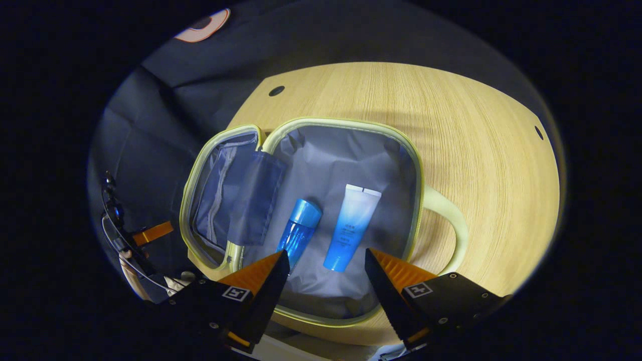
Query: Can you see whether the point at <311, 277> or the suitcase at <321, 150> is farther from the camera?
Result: Measured from the camera, the farther of the point at <311, 277> and the suitcase at <321, 150> is the suitcase at <321, 150>.
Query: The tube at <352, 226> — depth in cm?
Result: Along the camera's viewing axis, the tube at <352, 226> is 19.8 centimeters out.
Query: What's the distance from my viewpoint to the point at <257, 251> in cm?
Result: The estimated depth of the point at <257, 251> from the camera is 21.9 centimeters.
